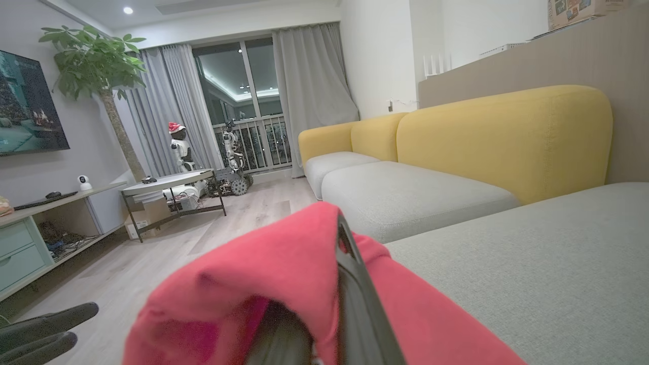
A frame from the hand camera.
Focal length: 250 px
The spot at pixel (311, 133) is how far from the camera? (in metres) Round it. About 3.0 m.
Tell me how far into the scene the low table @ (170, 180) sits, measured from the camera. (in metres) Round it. About 2.2 m.
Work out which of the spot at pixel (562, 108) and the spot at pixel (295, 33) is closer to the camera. The spot at pixel (562, 108).
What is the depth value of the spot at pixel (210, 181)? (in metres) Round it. About 3.4 m.
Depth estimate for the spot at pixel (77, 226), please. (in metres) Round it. About 1.8 m.
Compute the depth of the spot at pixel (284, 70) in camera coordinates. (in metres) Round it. About 3.6 m.
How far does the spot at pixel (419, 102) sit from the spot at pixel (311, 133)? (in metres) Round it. About 1.3 m.
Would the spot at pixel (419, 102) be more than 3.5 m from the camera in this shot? No.
